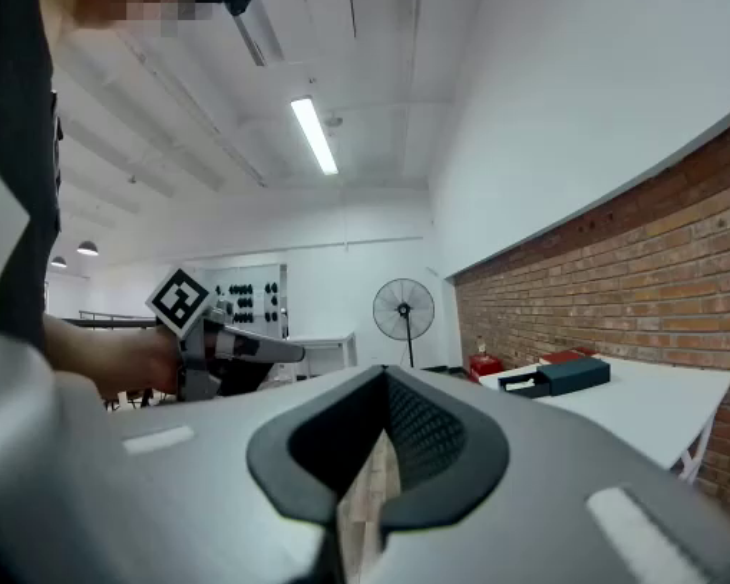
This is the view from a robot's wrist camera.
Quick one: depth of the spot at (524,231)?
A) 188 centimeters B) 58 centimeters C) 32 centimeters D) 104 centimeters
D)
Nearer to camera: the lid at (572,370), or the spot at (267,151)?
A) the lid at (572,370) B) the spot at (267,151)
A)
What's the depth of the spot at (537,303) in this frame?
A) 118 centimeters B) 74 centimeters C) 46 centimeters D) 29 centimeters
A)
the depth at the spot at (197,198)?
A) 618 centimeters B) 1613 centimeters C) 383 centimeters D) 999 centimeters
C)
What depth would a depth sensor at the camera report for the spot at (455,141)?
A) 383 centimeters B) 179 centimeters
B)
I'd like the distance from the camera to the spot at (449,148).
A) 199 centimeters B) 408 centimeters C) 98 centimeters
A)
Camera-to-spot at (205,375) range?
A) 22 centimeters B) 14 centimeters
A)
